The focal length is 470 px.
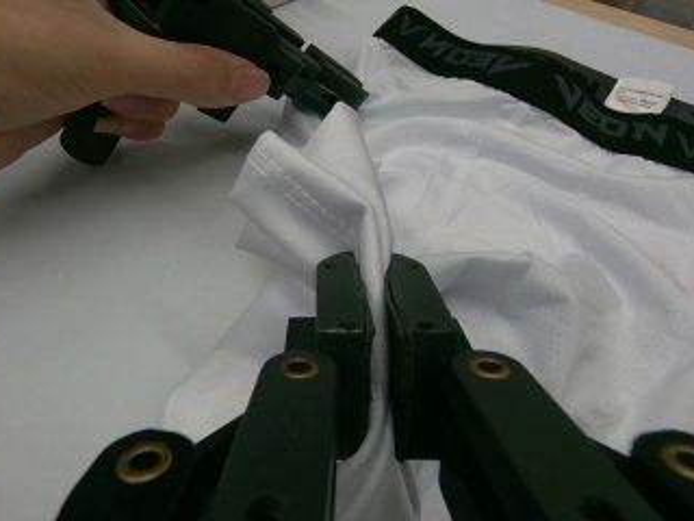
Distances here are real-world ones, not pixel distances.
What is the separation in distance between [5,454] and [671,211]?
0.289 metres

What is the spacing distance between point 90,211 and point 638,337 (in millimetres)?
245

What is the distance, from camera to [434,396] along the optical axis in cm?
7.9

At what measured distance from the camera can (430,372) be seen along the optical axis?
7.8 cm

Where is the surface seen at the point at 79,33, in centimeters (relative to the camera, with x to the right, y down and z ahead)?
(-9.5, -8.0, 16.1)

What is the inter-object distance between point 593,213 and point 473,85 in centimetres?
10.5

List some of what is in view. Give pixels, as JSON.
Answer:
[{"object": "small white label", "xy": [638, 98]}]

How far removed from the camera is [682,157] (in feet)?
0.813

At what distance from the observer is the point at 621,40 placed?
1.177 feet

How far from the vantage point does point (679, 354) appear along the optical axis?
0.182 m

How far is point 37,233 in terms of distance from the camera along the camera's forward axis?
0.209 metres

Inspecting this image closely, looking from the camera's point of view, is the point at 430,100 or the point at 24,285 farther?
the point at 430,100

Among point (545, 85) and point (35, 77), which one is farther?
point (545, 85)

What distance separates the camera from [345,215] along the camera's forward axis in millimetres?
130

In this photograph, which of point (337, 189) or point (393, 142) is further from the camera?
point (393, 142)

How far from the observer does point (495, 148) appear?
0.247 meters

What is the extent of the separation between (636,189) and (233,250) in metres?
0.194

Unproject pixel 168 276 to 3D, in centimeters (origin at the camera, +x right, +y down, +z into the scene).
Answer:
(-7.6, 0.7, 19.6)
